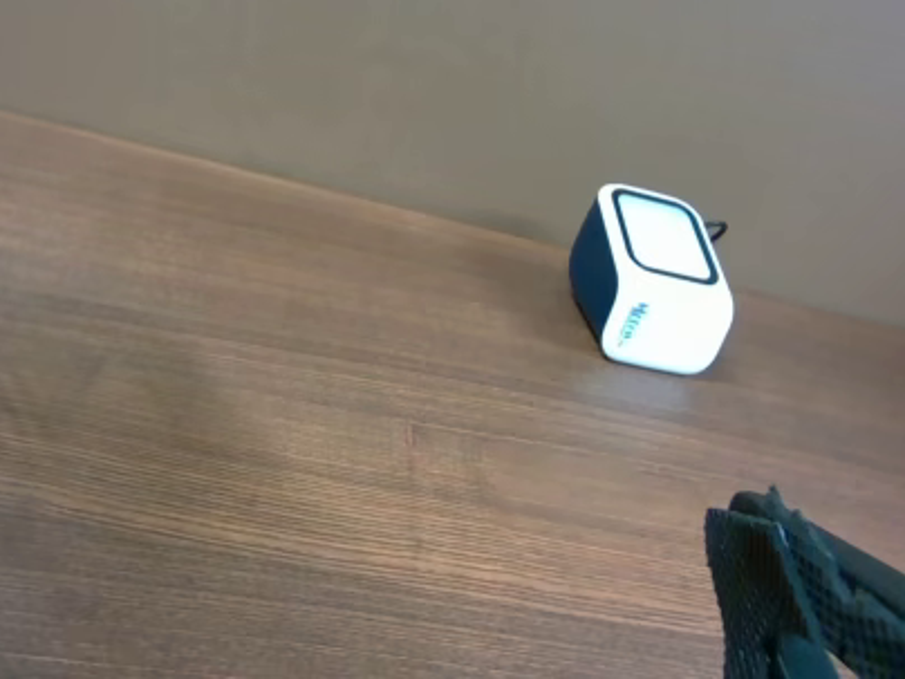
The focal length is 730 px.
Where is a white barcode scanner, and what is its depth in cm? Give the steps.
Position in the image: (650, 285)
Edge pixels: (569, 261), (731, 297)
Size in pixels = √((731 − 569)² + (297 − 261)²) = 166 px
Actual size ≈ 11.6 cm
Depth = focal length × actual size / size in pixels = 730 × 11.6 / 166 = 51.0 cm
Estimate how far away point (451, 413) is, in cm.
40.7
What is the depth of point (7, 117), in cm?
57.1
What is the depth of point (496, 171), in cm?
63.0
